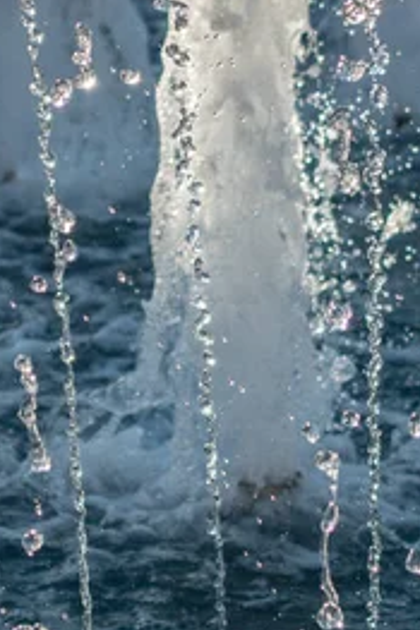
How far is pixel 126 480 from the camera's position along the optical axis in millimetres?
11205

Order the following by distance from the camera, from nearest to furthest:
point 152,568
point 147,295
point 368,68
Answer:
1. point 152,568
2. point 147,295
3. point 368,68

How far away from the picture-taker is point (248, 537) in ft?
35.1

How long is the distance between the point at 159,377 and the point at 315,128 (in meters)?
5.57

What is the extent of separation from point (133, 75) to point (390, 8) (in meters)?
6.55

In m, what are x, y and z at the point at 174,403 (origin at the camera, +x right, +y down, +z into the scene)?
(-0.09, 0.23, 11.41)

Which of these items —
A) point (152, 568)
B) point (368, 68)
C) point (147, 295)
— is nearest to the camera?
point (152, 568)

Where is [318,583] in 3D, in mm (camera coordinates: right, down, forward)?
(249, 620, 10284)

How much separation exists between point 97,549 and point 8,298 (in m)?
3.39

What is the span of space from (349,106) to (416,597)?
7.69 metres

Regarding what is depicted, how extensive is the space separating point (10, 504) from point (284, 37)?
134cm

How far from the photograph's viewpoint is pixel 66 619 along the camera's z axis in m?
9.93

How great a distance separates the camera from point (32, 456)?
37.9 ft

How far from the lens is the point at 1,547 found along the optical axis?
419 inches

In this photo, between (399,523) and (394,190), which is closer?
(399,523)

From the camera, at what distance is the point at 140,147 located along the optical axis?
1620 cm

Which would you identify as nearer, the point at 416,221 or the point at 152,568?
the point at 152,568

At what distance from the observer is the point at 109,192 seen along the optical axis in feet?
51.9

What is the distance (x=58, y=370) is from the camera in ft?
41.9

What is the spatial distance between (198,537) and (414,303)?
3.34 metres

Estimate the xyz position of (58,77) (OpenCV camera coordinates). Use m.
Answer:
(-0.55, -0.87, 16.24)

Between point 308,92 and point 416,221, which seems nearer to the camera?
point 416,221

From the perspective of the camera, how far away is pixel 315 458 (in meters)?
11.2
